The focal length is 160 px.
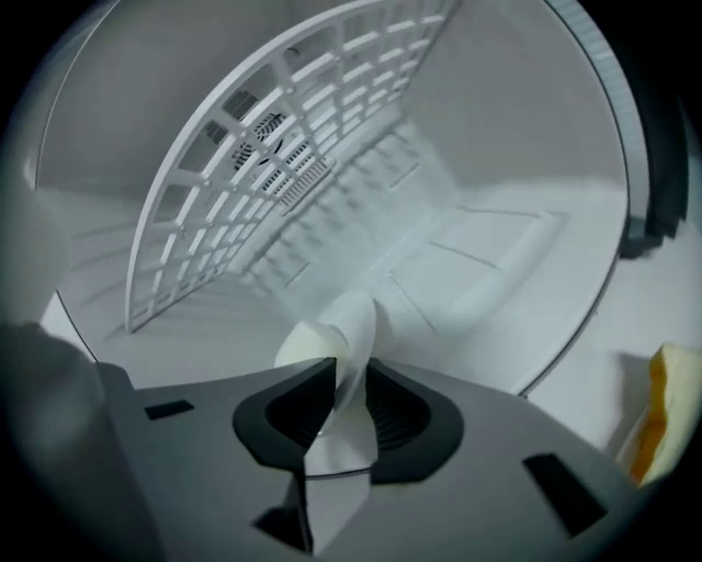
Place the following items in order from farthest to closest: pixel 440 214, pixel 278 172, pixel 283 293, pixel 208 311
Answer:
pixel 283 293
pixel 440 214
pixel 278 172
pixel 208 311

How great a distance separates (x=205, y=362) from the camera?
121mm

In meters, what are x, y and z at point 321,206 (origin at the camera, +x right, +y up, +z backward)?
(-0.039, 0.097, -0.209)

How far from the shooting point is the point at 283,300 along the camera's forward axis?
25.0 centimetres

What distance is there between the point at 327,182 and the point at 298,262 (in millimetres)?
117

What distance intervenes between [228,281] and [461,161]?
0.360 metres

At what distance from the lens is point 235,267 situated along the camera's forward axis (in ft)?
0.726

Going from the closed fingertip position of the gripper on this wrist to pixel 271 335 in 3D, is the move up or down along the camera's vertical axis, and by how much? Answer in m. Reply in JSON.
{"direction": "down", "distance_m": 0.027}

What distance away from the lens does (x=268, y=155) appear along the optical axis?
0.096m

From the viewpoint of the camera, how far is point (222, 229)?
12.9 centimetres

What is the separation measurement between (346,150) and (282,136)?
0.123 meters

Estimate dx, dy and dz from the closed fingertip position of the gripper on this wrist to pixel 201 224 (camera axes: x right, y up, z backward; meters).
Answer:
(-0.102, 0.093, 0.013)

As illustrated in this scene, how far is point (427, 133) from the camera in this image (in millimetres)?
167

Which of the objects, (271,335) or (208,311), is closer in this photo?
(208,311)

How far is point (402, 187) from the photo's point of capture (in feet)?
0.667

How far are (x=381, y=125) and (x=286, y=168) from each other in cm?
14.6

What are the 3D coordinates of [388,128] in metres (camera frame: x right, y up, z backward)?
(0.050, 0.200, -0.173)

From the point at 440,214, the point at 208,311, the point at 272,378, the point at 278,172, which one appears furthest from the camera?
the point at 440,214

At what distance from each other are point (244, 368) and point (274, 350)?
54 mm

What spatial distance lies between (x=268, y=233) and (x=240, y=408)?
21.6 centimetres

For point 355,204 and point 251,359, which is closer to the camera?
point 251,359

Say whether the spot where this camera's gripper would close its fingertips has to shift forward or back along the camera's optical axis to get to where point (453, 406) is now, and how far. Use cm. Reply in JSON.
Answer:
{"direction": "back", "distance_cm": 5.7}

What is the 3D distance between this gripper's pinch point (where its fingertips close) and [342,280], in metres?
0.147

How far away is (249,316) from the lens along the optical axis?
0.208m

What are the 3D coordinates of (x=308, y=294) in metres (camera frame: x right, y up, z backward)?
(-0.065, -0.024, -0.249)

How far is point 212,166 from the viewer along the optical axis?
6.4 centimetres
